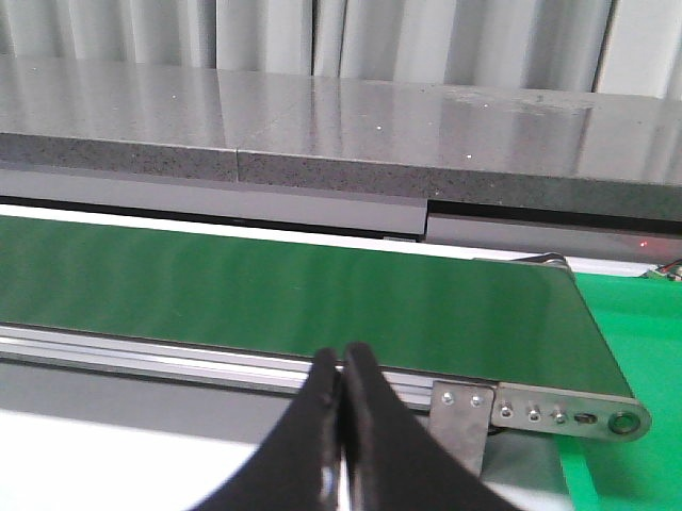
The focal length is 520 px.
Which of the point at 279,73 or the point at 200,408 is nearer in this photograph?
the point at 200,408

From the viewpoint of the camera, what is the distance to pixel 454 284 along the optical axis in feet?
1.286

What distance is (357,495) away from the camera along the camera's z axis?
0.080 metres

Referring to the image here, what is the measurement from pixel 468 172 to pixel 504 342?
27.6 cm

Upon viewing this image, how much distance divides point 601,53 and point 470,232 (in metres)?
0.735

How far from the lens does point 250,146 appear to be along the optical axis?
615 millimetres

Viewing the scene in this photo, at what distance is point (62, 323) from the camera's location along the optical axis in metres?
0.331

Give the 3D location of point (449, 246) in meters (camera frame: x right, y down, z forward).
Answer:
(0.132, 0.004, 0.619)

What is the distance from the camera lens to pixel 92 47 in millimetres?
1288

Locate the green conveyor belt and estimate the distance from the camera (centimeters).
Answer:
(268, 289), 37.8 centimeters

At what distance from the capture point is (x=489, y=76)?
1169 millimetres

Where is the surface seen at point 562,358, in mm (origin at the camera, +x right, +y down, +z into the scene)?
(135, 69, 317)

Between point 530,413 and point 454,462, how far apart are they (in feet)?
0.811

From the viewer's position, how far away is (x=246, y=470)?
70mm

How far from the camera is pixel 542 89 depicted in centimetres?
116.5

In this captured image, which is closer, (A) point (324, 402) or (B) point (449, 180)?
(A) point (324, 402)

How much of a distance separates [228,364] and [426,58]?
102.3cm

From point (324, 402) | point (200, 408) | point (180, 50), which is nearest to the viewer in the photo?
point (324, 402)
